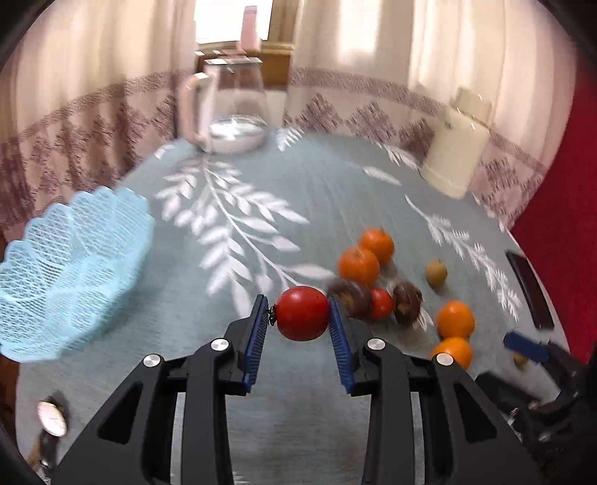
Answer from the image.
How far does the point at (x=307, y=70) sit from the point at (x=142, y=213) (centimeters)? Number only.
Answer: 50.6
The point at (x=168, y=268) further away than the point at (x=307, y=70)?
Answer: No.
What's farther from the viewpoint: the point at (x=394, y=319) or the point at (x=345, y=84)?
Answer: point at (x=345, y=84)
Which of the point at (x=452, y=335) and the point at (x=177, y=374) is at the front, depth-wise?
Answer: point at (x=177, y=374)
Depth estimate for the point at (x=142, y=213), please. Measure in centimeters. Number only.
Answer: 18.5
